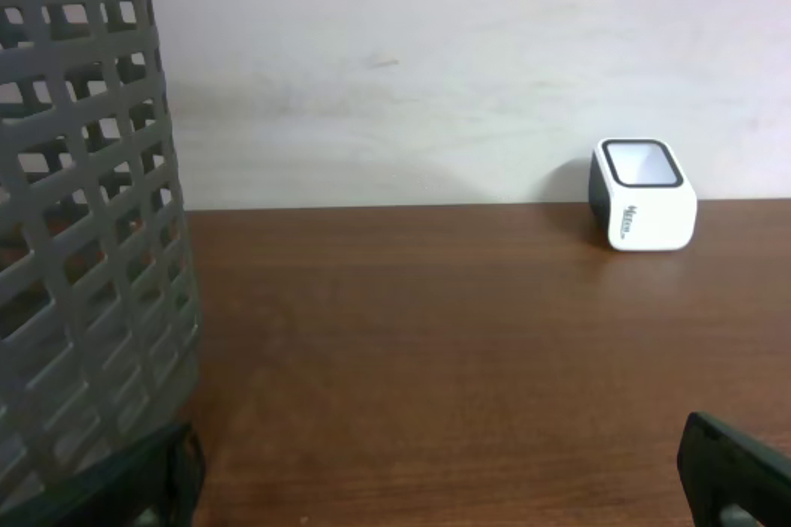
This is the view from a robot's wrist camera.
### Along the approach axis only, how far from the fingertips to the grey slatted basket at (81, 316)? Use centimeters. Format: JSON
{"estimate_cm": 11.7}

### teleop check: sideways distance from claw to the grey slatted basket? Use centimeters. Format: JSON Count left as positive.
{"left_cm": 16.5}

